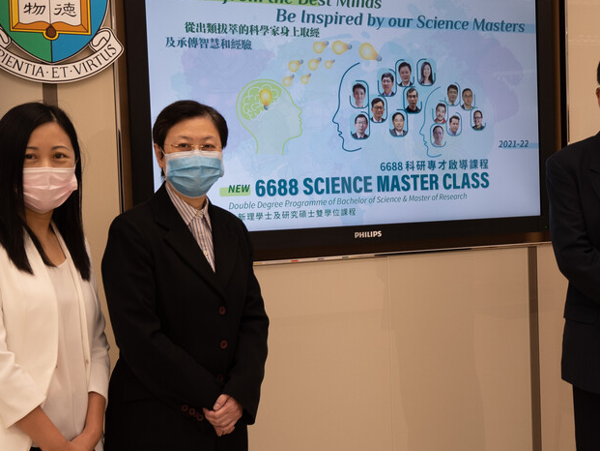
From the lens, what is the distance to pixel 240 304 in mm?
2002

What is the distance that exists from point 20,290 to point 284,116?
3.84 feet

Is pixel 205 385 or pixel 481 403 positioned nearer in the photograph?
pixel 205 385

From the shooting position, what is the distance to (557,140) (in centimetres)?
303

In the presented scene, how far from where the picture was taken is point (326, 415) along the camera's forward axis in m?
2.77

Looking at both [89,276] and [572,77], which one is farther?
[572,77]

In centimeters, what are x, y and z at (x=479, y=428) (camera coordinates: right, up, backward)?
(70, -79, -297)

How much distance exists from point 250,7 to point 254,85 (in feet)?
0.86

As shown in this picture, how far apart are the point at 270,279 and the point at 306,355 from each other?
1.01 ft

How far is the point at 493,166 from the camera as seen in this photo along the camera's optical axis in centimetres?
294

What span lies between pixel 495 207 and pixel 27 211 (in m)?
1.75

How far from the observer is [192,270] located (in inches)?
76.1

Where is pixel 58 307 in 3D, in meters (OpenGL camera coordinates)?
(-0.57, -0.19, -1.87)

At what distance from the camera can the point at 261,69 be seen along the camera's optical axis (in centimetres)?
264

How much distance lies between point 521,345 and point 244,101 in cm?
145

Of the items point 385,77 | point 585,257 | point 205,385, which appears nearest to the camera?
point 205,385

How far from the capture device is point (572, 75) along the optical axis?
119 inches

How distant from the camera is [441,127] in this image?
286 centimetres

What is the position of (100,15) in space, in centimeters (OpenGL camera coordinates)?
(-62, 65, -244)

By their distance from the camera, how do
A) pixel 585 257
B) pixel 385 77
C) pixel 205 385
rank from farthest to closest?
pixel 385 77, pixel 585 257, pixel 205 385

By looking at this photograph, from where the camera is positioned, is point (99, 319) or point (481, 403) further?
point (481, 403)

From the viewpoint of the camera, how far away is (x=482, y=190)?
2.93 meters

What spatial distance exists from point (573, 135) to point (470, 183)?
0.52 metres
